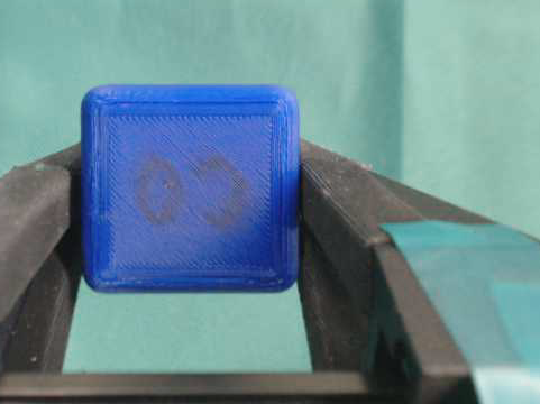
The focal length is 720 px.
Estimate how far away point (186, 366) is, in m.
0.270
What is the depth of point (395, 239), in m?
0.100
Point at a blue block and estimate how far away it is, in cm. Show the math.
Position in the image: (190, 167)
Endpoints: (82, 187), (298, 187)
Size in pixels = 298 - 82 = 216 px
Actual size ≈ 3.9 cm
Distance = focal length * actual size / size in pixels = 720 * 3.9 / 216 = 13.0 cm
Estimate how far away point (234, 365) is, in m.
0.271
